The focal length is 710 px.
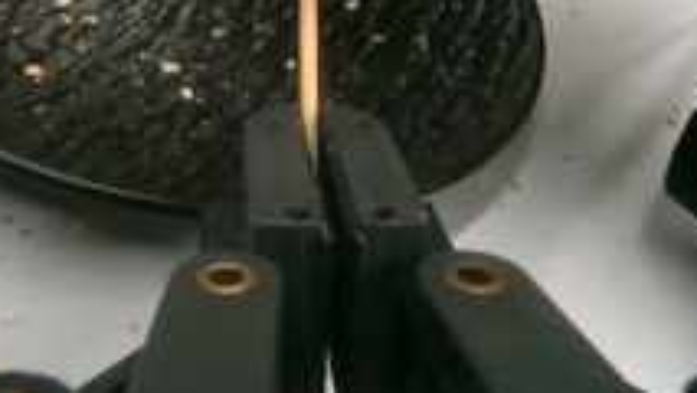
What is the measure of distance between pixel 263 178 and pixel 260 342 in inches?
1.07

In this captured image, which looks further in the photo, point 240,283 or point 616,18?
point 616,18

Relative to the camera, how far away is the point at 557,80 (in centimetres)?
24.1

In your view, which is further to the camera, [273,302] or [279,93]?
[279,93]

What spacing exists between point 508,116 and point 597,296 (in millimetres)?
48

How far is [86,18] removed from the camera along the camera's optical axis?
171 mm

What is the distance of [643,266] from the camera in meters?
0.198

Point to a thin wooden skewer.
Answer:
(305, 40)

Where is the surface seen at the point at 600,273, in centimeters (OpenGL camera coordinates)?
(6.1, -1.8, -19.1)

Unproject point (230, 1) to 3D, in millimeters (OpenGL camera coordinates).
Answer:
(-34, 56, -197)

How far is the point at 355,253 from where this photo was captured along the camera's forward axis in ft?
0.250

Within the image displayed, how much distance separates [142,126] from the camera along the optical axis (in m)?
0.150

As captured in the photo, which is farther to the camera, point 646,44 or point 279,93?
point 646,44

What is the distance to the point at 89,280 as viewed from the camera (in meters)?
0.140

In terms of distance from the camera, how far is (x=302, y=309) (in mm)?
79

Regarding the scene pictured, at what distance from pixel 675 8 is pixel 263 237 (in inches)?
10.82

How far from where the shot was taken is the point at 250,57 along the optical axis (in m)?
0.184

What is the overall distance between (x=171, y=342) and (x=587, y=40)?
0.234m
